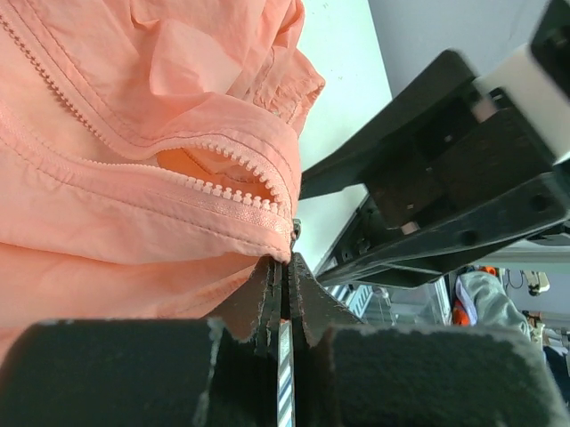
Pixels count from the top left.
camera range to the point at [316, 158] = 16.3 inches.
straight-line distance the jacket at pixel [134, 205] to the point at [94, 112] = 3.6 inches.
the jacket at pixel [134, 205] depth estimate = 5.6 inches.
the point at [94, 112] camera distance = 7.8 inches.
